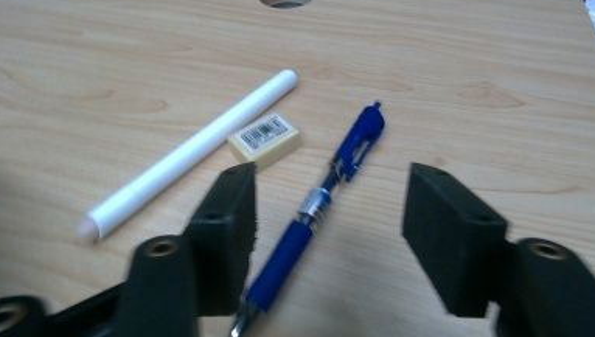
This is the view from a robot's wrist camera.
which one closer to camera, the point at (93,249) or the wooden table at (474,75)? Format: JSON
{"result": "point at (93,249)"}
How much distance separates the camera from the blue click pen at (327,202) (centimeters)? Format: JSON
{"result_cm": 15.5}
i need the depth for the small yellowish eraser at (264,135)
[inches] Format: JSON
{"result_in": 7.0}
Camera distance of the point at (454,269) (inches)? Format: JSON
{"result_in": 2.9}
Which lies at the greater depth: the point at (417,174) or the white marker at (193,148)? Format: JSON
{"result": "white marker at (193,148)"}
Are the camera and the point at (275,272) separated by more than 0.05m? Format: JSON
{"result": true}
